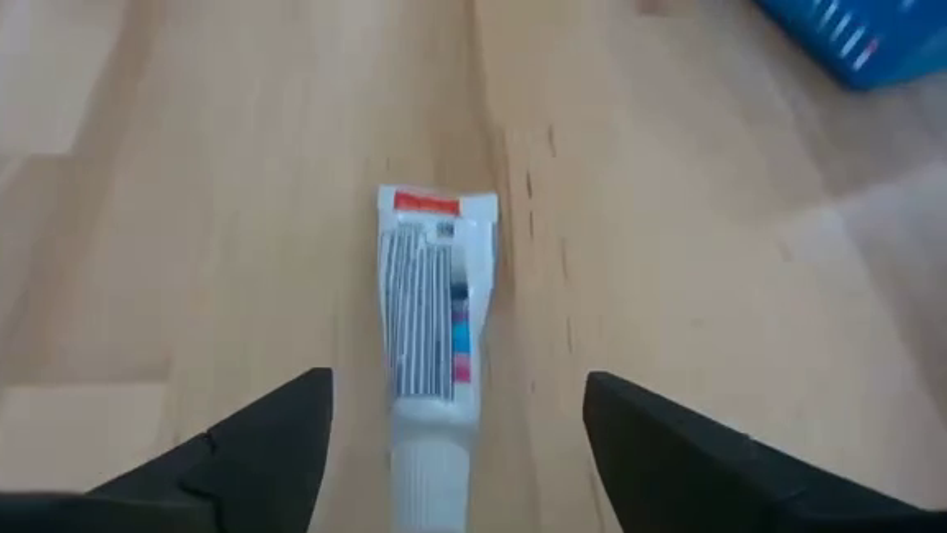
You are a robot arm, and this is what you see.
If the image were rotated a full 360 degrees, which side would the blue basket @ 877,40 be on, left or right?

Right

If each half of the frame held a separate inventory, which half's inventory, right or left, would contain the blue basket @ 877,40?

Right

